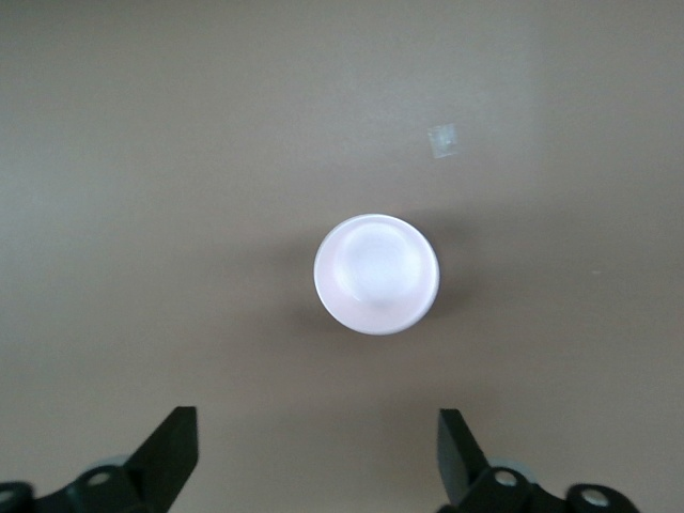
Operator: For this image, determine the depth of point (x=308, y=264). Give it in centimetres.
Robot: 45
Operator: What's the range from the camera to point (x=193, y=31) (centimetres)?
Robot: 41
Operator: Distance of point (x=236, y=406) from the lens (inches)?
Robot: 20
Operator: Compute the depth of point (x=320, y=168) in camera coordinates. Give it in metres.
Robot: 0.43
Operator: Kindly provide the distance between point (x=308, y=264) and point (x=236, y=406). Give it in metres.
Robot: 0.20
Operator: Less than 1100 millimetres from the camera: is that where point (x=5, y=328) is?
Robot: Yes
